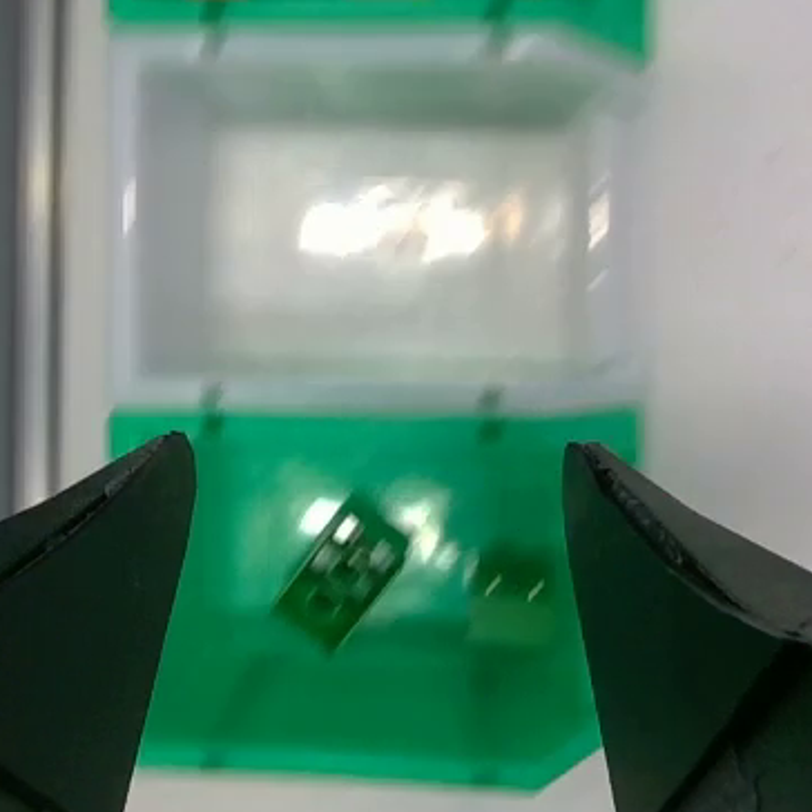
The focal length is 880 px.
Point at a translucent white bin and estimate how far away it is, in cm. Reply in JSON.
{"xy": [351, 210], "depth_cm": 34.9}
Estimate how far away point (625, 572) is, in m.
0.110
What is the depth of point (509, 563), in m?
0.347
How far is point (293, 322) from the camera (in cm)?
35.1
